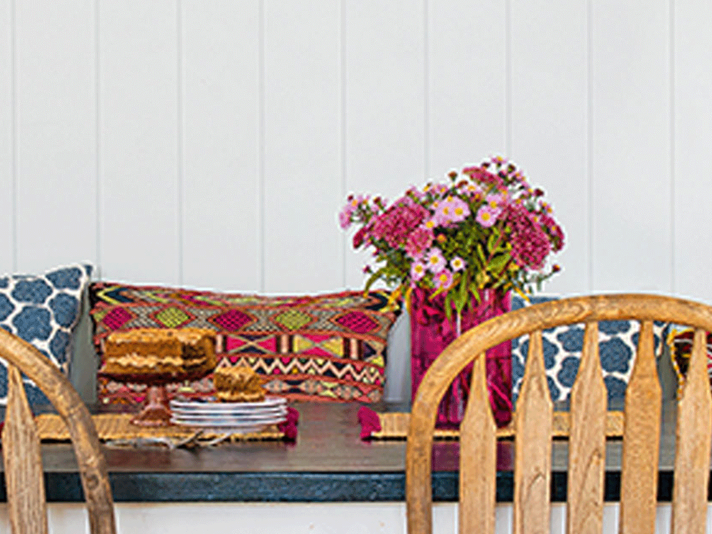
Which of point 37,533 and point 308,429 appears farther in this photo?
point 308,429

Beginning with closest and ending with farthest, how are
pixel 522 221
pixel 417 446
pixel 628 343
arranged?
pixel 417 446 → pixel 522 221 → pixel 628 343

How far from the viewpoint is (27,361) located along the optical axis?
55.6 inches

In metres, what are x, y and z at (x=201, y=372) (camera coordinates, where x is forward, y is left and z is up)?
(1.88, 0.20, -0.14)

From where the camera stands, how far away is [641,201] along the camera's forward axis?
3.13m

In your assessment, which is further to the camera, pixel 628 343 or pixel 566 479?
pixel 628 343

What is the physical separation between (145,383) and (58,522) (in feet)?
0.90

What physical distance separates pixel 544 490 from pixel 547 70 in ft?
5.71

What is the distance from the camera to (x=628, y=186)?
313 cm

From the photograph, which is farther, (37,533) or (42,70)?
(42,70)

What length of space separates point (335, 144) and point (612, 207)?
616 mm

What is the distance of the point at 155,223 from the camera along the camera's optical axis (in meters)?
3.11

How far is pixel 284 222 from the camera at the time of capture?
311 centimetres

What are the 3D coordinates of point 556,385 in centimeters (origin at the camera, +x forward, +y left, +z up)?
(286, -40, -23)

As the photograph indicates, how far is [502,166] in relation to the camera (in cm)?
275

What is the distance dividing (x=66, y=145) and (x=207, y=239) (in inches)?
14.5

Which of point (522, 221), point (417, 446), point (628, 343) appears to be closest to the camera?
point (417, 446)

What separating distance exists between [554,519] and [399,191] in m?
1.52

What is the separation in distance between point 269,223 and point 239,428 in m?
1.23

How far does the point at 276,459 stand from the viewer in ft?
5.73

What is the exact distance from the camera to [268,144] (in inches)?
122

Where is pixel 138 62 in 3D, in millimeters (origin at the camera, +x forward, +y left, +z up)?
(3093, 474, 444)

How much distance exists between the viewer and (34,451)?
1490mm
